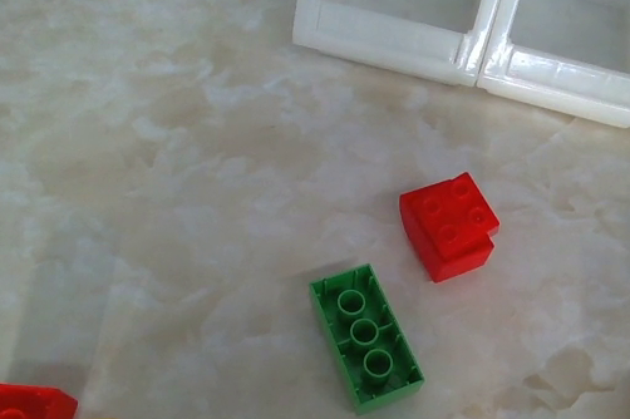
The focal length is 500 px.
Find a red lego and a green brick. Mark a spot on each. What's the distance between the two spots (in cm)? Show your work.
Red lego: at (449, 221), depth ≈ 24.1 cm
Green brick: at (377, 365), depth ≈ 22.9 cm
Gap in the image plane ≈ 7.7 cm
Depth gap = 24.1 - 22.9 = 1.2 cm
Distance = √(gap in the image plane² + depth gap²) = √(7.7² + 1.2²) = 7.8 cm
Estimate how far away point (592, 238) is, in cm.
29.2
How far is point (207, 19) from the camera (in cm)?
35.9
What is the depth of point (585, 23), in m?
0.394
